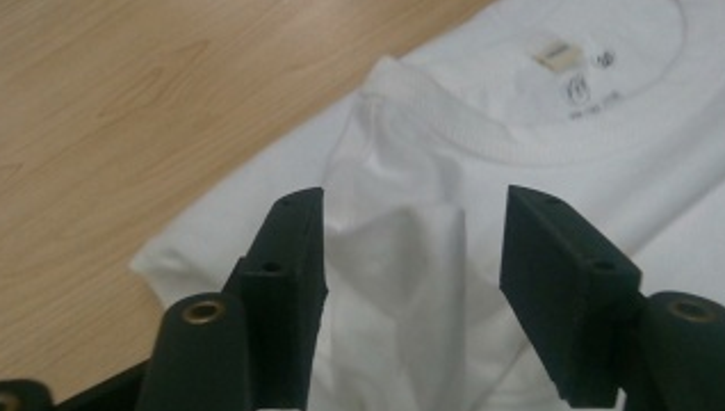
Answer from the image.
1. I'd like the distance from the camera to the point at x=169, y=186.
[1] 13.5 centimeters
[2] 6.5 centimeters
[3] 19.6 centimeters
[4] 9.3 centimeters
3
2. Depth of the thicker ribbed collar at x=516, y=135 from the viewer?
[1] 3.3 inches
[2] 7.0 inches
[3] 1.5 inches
2
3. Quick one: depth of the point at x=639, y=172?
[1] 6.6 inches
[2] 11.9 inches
1
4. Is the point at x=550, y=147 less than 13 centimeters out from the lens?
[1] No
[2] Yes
1
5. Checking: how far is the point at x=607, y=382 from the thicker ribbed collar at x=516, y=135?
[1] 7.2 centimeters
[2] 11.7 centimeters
2
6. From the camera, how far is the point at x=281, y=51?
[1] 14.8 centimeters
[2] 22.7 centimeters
2
